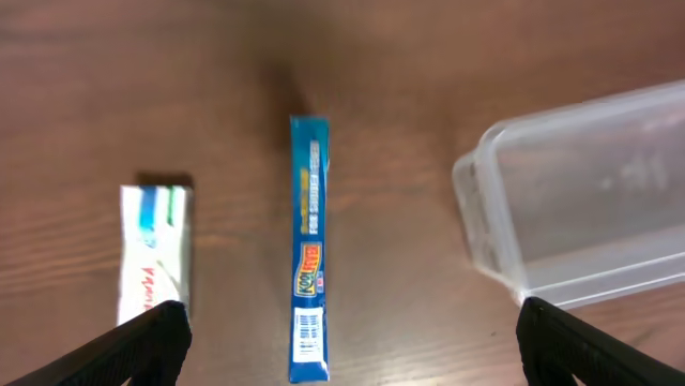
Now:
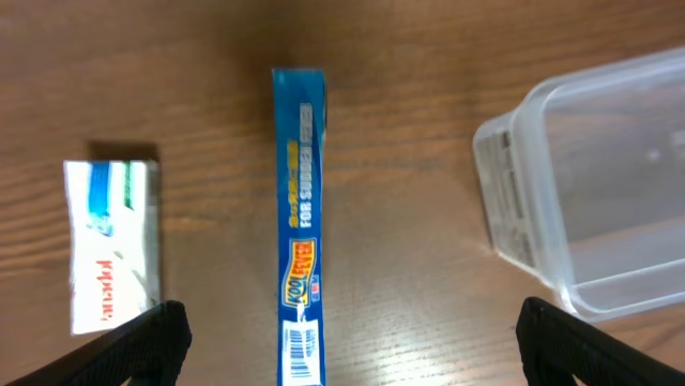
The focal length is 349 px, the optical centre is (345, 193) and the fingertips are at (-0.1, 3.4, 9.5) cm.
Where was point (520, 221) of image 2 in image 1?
[488, 235]
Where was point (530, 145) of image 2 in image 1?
[486, 173]
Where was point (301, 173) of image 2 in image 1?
[310, 192]
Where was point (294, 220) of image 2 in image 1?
[305, 228]
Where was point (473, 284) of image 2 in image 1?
[457, 293]
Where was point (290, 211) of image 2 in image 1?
[302, 221]
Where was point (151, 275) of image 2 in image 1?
[184, 281]
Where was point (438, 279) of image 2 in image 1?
[426, 289]
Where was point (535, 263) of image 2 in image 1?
[500, 269]
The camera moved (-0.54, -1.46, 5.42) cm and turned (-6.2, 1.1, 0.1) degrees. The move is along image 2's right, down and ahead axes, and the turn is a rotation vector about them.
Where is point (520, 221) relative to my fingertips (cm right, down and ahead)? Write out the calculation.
Same point in image 1: (488, 235)
Lens distortion: small
With the camera's turn undone = (488, 235) rotated by (6.2, -1.1, -0.1) degrees = (479, 197)
Disparity in x = 479 − 520 = -41 px
Pixels from centre = 479 − 345 = 134 px
Depth = (focal length × move right − pixels from centre × move ahead) ÷ disparity = (349 × (-0.54) − 134 × 5.42) ÷ (-41) = (-188.46 − 726.28) ÷ (-41) = -914.74 ÷ (-41) = 22.3 cm
Right of the camera = (x − centre x) × depth ÷ focal length = (520 − 345) × 22.3 ÷ 349 = 11.2 cm
Down from the camera = (y − centre y) × depth ÷ focal length = (221 − 193) × 22.3 ÷ 349 = 1.8 cm
From the fingertips = (right, down, depth) − fingertips = (11.2, 1.8, 22.3) − (-0.1, 3.4, 9.5) = (11.3, -1.6, 12.8) cm
If I closed now, would that point be between the fingertips? no
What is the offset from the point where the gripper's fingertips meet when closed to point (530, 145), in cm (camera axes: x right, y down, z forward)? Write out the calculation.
Same point in image 1: (486, 173)
Lens distortion: small
With the camera's turn undone = (486, 173) rotated by (6.2, -1.1, -0.1) degrees = (480, 135)
Disparity in x = 480 − 530 = -50 px
Pixels from centre = 480 − 345 = 135 px
Depth = (focal length × move right − pixels from centre × move ahead) ÷ disparity = (349 × (-0.54) − 135 × 5.42) ÷ (-50) = (-188.46 − 731.7) ÷ (-50) = -920.16 ÷ (-50) = 18.4 cm
Right of the camera = (x − centre x) × depth ÷ focal length = (530 − 345) × 18.4 ÷ 349 = 9.8 cm
Down from the camera = (y − centre y) × depth ÷ focal length = (145 − 193) × 18.4 ÷ 349 = -2.5 cm
From the fingertips = (right, down, depth) − fingertips = (9.8, -2.5, 18.4) − (-0.1, 3.4, 9.5) = (9.9, -5.9, 8.9) cm
If I closed now, would that point be between the fingertips? no
